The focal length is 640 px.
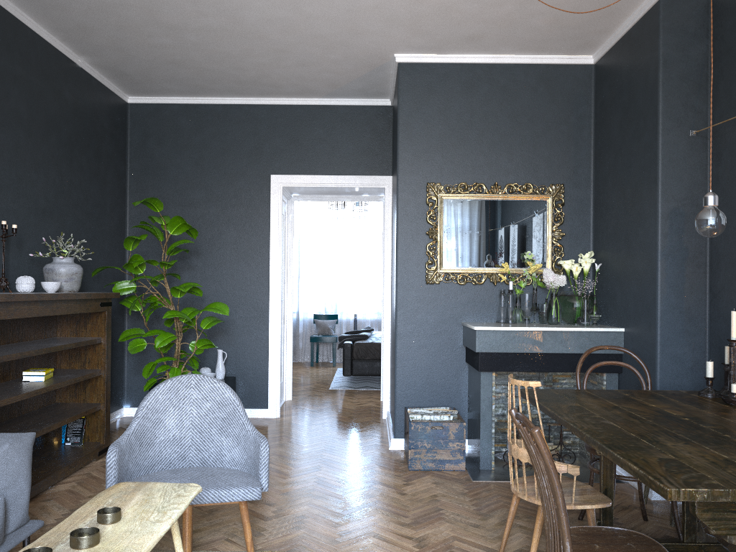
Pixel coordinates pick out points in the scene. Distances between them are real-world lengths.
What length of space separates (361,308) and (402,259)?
18.8 feet

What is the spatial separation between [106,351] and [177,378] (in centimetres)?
193

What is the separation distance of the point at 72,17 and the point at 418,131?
2.51 meters

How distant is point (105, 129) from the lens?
18.1 ft

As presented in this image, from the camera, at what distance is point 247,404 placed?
236 inches

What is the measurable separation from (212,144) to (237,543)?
403cm

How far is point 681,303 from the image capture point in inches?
148

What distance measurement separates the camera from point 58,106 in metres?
4.69

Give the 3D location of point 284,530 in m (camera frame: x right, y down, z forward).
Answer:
(-0.42, 1.22, 3.20)

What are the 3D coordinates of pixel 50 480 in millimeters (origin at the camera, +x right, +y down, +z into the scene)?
(-1880, 1151, 3775)

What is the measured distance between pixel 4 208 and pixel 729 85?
4.38 meters

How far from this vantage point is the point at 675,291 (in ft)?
12.3

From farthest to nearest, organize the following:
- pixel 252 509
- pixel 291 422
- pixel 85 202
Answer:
pixel 291 422
pixel 85 202
pixel 252 509

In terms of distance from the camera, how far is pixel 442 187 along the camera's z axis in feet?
15.9

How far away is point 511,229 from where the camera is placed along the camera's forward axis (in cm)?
484

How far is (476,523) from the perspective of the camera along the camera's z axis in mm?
3313

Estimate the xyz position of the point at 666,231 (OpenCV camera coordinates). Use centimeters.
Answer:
(176, -32, 376)

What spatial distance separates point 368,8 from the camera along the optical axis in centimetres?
405

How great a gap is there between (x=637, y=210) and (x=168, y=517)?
3.38m

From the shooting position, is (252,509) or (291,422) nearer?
(252,509)

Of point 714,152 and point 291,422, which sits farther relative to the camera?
point 291,422

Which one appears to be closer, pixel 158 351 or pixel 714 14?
pixel 714 14

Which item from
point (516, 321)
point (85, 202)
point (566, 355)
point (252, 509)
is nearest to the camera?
point (252, 509)
